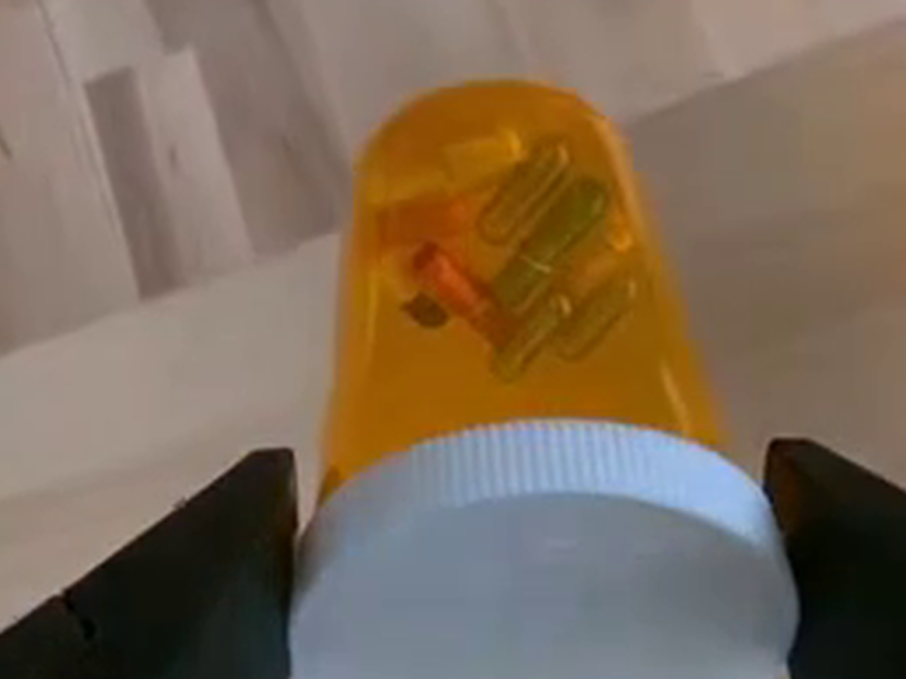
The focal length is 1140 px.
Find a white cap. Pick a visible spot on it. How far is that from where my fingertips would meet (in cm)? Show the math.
Where the fingertips would meet: pixel (542, 491), depth ≈ 10.9 cm
White cap: pixel (543, 614), depth ≈ 9.5 cm
Forward = object depth - fingertip depth = 9.5 - 10.9 = -1.4 cm
Right of the fingertips ≈ -0.1 cm
Down from the fingertips ≈ 0.8 cm
Total distance = √(forward² + right² + down²) = √((-1.4)² + (-0.1)² + 0.8²) = 1.6 cm
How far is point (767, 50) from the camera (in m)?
0.399
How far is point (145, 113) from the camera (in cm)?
42.0
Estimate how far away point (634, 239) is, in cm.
12.5
